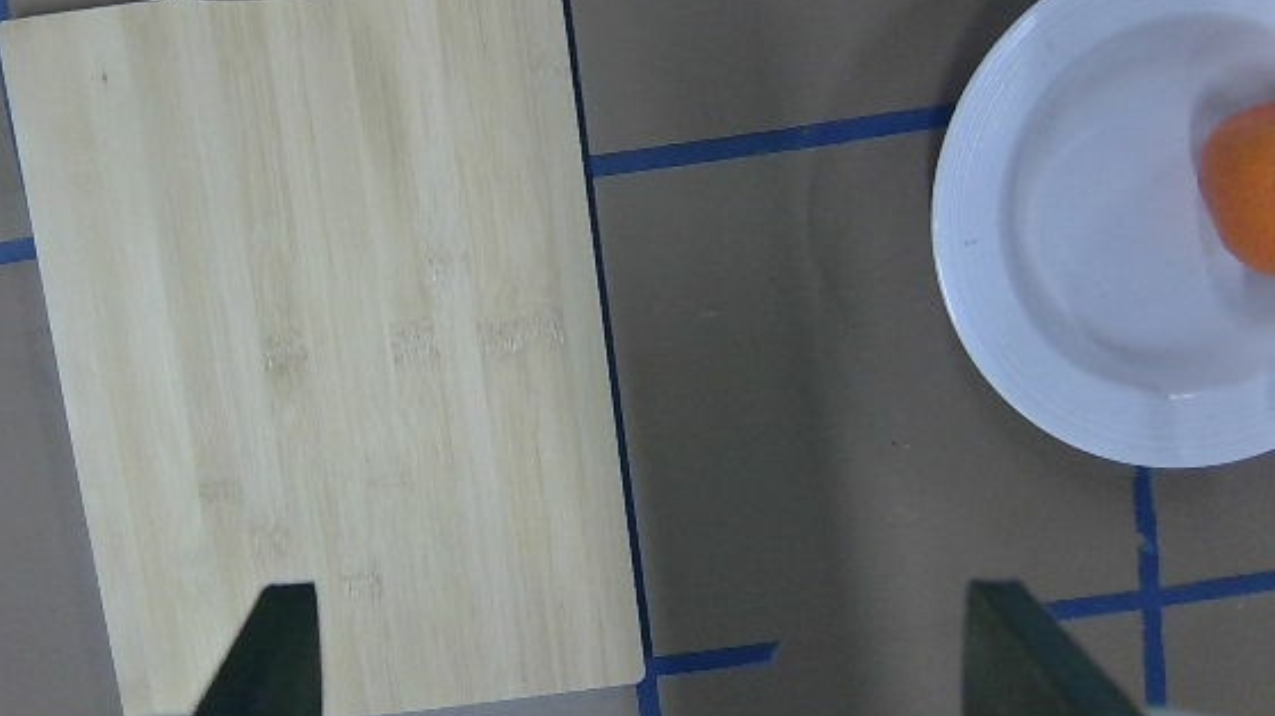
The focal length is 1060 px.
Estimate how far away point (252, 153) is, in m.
0.465
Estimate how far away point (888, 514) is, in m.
0.492
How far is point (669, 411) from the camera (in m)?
0.486
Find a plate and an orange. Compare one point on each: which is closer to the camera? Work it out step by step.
Plate: at (1100, 304), depth ≈ 46.8 cm
Orange: at (1237, 163), depth ≈ 42.5 cm
Compare the depths: 42.5 < 46.8
Answer: orange
